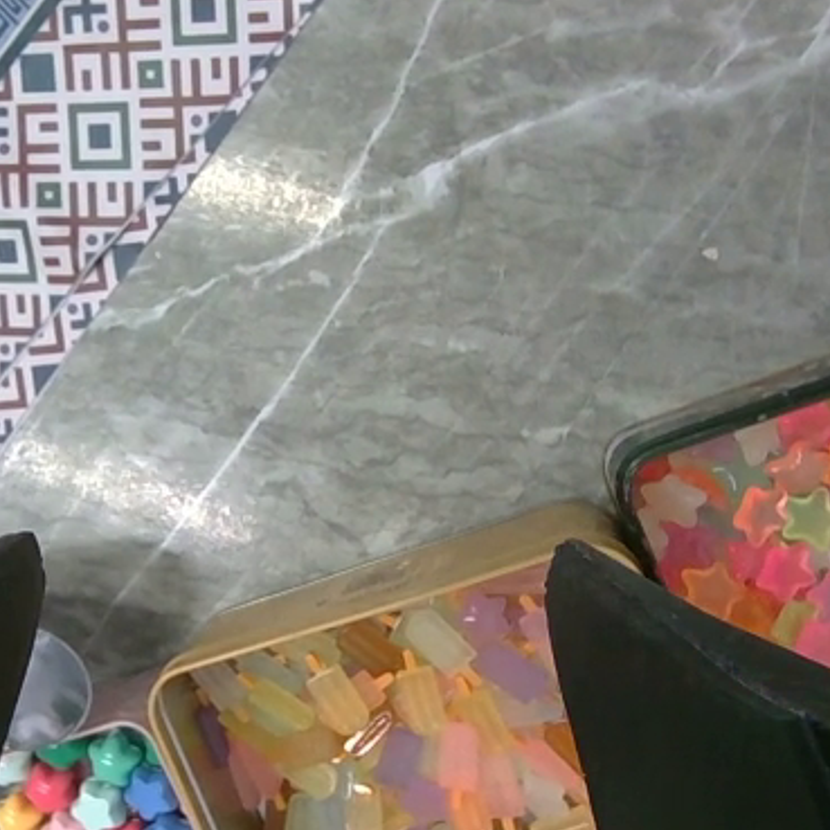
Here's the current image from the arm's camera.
1. Tell me the gap between the fingertips and the candies.
The straight-line distance between the gripper tips and the candies is 24.7 cm.
